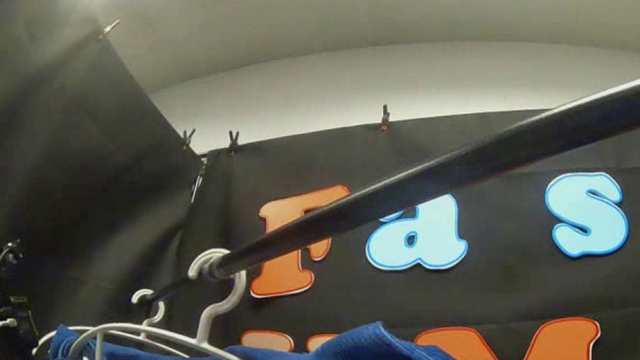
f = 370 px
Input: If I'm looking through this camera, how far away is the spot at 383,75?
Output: 1.65 meters
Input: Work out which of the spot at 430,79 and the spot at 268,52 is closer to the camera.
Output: The spot at 430,79
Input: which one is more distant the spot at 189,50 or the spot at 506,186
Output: The spot at 189,50
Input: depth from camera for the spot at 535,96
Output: 1.23 meters
